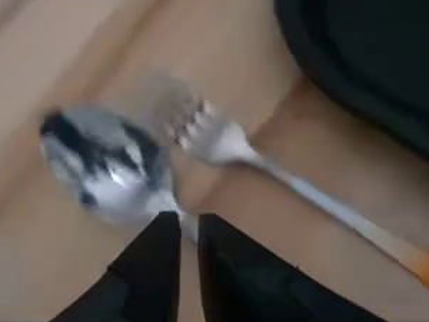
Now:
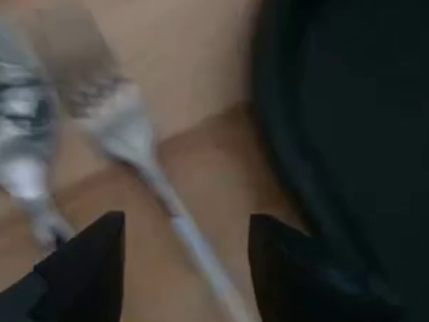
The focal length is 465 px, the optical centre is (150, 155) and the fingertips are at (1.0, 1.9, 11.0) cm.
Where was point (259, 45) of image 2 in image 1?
[288, 30]
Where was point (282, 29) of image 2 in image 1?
[303, 6]
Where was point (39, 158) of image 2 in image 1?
[164, 189]
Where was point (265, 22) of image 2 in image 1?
[283, 10]
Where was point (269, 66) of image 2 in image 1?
[305, 36]
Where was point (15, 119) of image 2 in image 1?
[132, 168]
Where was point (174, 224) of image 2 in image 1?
[295, 190]
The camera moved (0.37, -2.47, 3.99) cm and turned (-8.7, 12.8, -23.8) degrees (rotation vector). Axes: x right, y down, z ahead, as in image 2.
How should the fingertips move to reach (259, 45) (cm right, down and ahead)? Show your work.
Match in image 1: (288, 30)
Lens distortion: small
With the camera's turn undone = (288, 30) rotated by (8.7, -12.8, 23.8) degrees = (239, 7)
Disparity in y = 7 - 45 = -38 px
Pixels from centre = 7 - 155 = -148 px
Depth = (focal length * move down - pixels from centre * move ahead) / disparity = (465 * (-2.47) - (-148) * 3.99) / (-38) = (-1148.55 - (-590.52)) / (-38) = -558.03 / (-38) = 14.7 cm
Right of the camera = (x - centre x) * depth / focal length = (259 - 150) * 14.7 / 465 = 3.4 cm
Down from the camera = (y - centre y) * depth / focal length = (45 - 155) * 14.7 / 465 = -3.5 cm
Offset = (right, down, depth) - fingertips = (3.4, -3.5, 14.7) - (1.0, 1.9, 11.0) = (2.4, -5.4, 3.7) cm
Between the fingers? no
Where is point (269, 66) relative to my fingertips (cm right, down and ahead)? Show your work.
Match in image 1: (305, 36)
Lens distortion: small
With the camera's turn undone = (305, 36) rotated by (8.7, -12.8, 23.8) degrees = (250, 20)
Disparity in y = 20 - 66 = -46 px
Pixels from centre = 20 - 155 = -135 px
Depth = (focal length * move down - pixels from centre * move ahead) / disparity = (465 * (-2.47) - (-135) * 3.99) / (-46) = (-1148.55 - (-538.65)) / (-46) = -609.9 / (-46) = 13.3 cm
Right of the camera = (x - centre x) * depth / focal length = (269 - 150) * 13.3 / 465 = 3.4 cm
Down from the camera = (y - centre y) * depth / focal length = (66 - 155) * 13.3 / 465 = -2.5 cm
Offset = (right, down, depth) - fingertips = (3.4, -2.5, 13.3) - (1.0, 1.9, 11.0) = (2.4, -4.4, 2.3) cm
Between the fingers? no
